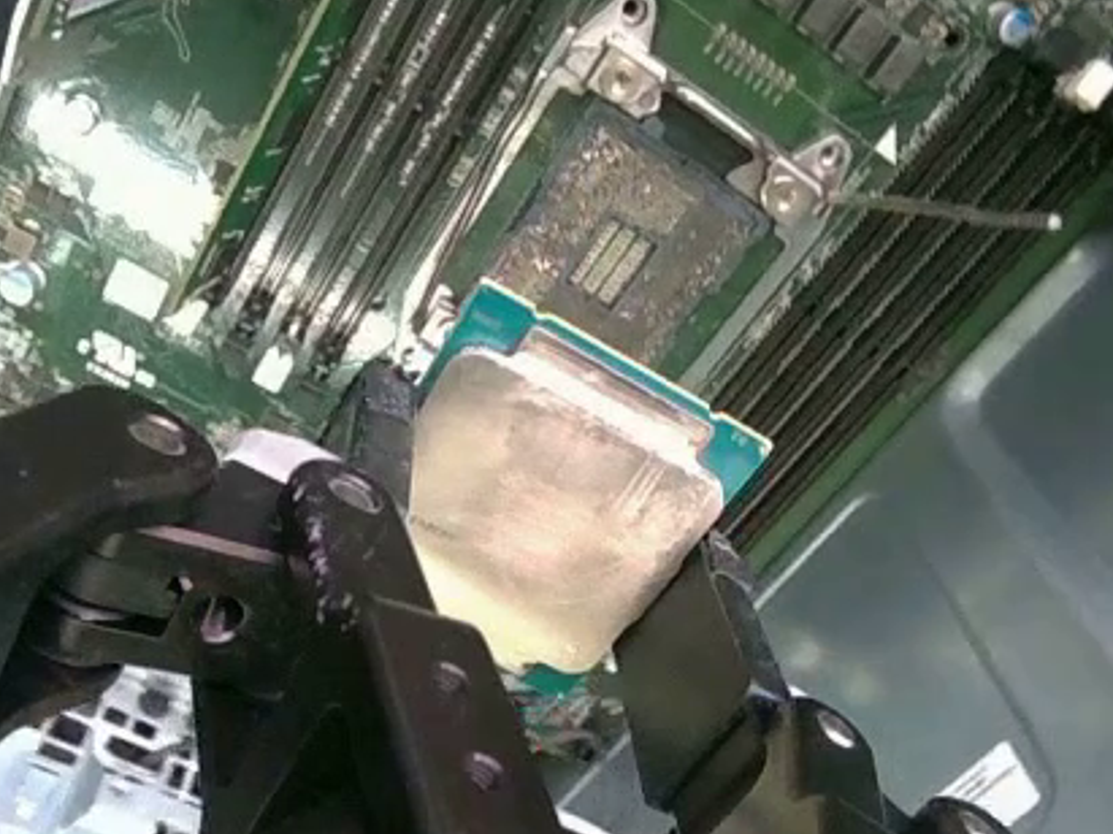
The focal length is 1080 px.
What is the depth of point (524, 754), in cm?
8.3
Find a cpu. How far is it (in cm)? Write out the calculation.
Position in the image: (559, 502)
Endpoints: (416, 424), (673, 574)
Size in the image = √((673 - 416)² + (574 - 424)²) = 298 px
Physical size ≈ 4.1 cm
Distance = focal length × physical size / size in the image = 1080 × 4.1 / 298 = 14.9 cm
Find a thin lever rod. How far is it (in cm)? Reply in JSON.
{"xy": [959, 212], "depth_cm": 24.8}
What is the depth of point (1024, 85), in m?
0.23
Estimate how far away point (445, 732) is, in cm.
8.0
